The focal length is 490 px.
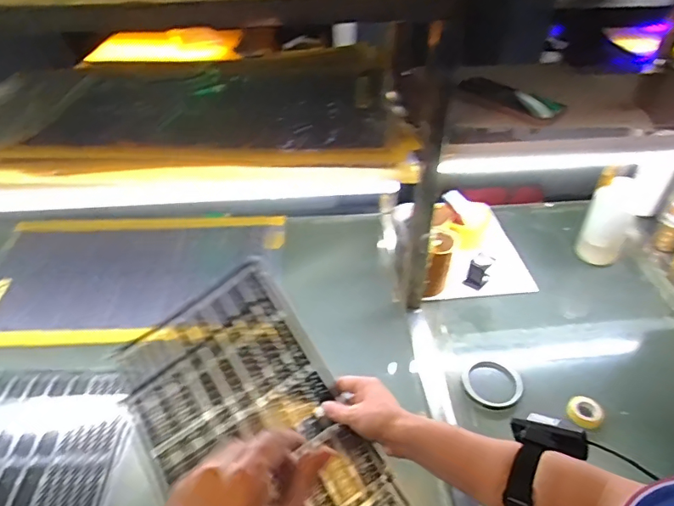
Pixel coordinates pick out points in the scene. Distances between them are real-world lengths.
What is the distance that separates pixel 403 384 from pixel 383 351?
0.082 meters

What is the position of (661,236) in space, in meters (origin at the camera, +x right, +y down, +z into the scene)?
(0.664, -0.034, 1.002)

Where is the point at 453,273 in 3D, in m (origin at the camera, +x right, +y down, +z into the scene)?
(0.216, 0.038, 0.907)

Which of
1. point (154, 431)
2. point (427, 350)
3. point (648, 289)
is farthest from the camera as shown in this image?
point (648, 289)

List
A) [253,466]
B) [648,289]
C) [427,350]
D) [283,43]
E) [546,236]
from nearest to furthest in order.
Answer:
[253,466] < [427,350] < [648,289] < [546,236] < [283,43]

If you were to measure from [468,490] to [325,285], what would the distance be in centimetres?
57.9

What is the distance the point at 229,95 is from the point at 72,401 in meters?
0.552

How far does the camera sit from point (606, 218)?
1100 mm

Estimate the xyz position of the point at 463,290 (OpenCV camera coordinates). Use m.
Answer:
(0.236, 0.070, 0.910)

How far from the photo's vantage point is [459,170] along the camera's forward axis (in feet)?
2.457

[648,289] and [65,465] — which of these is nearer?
[65,465]

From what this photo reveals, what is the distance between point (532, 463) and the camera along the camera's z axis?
0.454 meters

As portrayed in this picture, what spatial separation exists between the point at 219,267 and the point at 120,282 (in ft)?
0.612

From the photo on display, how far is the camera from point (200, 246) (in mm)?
987

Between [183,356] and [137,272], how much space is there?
351 mm

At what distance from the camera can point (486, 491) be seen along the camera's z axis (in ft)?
1.549

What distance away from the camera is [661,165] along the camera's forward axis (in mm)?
854

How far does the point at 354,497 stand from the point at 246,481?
30.9 centimetres

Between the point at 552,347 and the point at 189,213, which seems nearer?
the point at 552,347

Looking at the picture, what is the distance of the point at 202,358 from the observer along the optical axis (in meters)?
0.652

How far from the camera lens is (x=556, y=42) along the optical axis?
223.6 centimetres

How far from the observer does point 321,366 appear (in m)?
0.616

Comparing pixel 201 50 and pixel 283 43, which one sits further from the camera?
pixel 201 50
